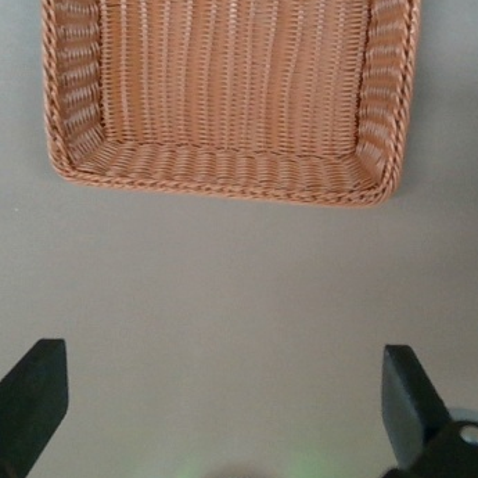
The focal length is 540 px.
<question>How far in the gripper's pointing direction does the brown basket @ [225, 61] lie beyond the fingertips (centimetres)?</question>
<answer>40.6 centimetres.</answer>
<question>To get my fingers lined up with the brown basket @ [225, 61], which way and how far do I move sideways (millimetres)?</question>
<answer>26 millimetres left.</answer>
